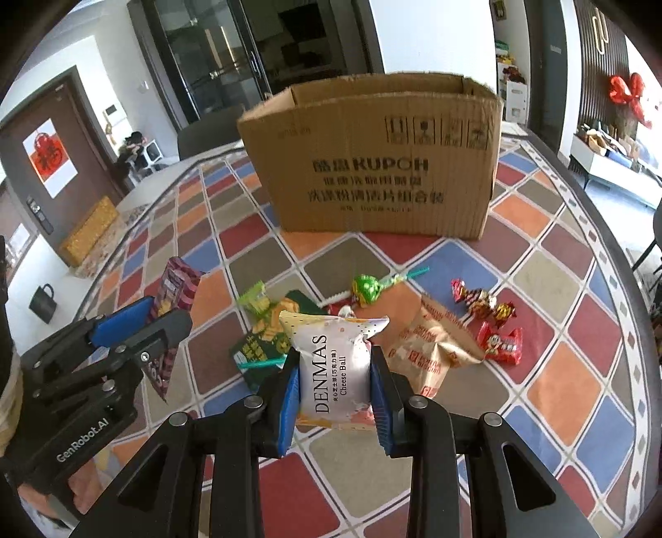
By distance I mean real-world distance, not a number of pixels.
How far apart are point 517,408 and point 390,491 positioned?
0.353 feet

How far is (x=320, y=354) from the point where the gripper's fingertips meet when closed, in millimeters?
32

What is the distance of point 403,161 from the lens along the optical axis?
188 millimetres

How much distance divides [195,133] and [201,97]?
101.7 centimetres

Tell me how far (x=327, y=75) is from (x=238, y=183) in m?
3.116

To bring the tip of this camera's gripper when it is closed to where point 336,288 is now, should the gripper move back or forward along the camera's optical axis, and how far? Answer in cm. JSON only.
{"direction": "forward", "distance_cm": 10.9}

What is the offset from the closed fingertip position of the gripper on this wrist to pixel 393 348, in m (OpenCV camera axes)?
(0.038, 0.006, 0.036)

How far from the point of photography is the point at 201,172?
0.578 meters

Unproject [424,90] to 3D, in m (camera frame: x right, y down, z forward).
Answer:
(0.108, -0.236, 0.228)

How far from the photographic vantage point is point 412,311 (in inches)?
8.14

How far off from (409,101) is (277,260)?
20.8 centimetres

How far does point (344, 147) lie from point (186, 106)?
201.9 cm

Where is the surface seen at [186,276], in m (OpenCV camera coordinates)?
(-0.087, -0.005, 0.132)

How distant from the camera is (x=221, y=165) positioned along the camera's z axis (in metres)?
0.562

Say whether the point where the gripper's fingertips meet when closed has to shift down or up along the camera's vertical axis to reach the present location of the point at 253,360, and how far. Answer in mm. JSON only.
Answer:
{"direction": "down", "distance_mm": 24}

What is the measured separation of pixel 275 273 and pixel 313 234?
0.066 metres

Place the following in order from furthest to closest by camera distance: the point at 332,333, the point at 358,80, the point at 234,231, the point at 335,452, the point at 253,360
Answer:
the point at 234,231
the point at 358,80
the point at 253,360
the point at 335,452
the point at 332,333

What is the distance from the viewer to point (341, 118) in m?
0.169

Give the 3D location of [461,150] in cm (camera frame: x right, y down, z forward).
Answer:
(9.9, -10.6, 16.3)

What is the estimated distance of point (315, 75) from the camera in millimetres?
2425

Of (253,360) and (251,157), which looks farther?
(251,157)

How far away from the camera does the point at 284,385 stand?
0.276 ft

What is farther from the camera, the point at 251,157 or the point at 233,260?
the point at 233,260

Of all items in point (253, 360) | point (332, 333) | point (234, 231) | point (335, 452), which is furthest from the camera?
point (234, 231)

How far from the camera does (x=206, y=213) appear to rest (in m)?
0.401

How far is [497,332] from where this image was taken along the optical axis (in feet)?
0.570

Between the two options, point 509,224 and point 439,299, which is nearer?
point 439,299
